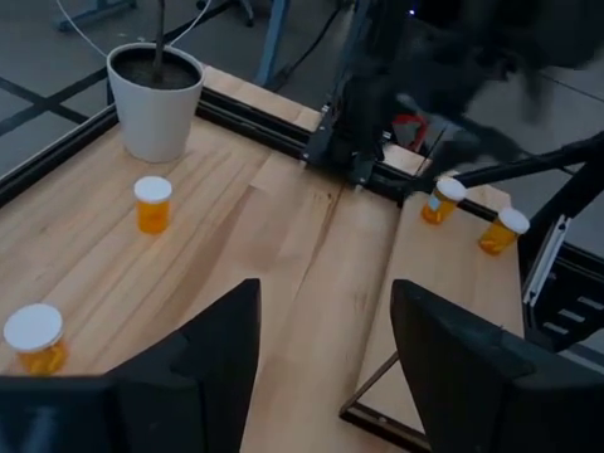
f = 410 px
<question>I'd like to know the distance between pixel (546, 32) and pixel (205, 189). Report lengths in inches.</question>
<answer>Around 18.9 inches.</answer>
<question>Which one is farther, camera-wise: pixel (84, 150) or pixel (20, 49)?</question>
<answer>The more distant is pixel (20, 49).</answer>
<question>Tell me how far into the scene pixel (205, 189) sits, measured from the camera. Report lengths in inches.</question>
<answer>Close to 24.9 inches.</answer>
